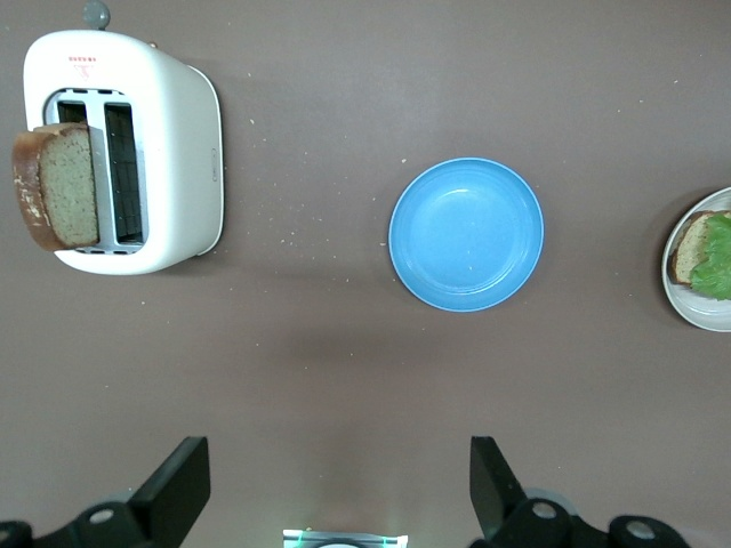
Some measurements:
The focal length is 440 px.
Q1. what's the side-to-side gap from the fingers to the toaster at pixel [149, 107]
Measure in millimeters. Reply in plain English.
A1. Estimate: 189 mm to the left.

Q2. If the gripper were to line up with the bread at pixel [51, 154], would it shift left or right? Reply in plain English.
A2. Left for the bread at pixel [51, 154].

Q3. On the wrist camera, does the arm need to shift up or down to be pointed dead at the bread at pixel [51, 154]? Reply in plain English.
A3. Move the hand up.

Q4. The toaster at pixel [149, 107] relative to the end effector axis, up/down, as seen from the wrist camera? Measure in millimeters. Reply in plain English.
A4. Go 196 mm up.

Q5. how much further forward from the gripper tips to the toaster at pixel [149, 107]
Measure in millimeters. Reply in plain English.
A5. Estimated 250 mm.

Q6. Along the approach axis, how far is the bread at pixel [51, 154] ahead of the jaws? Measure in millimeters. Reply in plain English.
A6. Something like 203 mm.

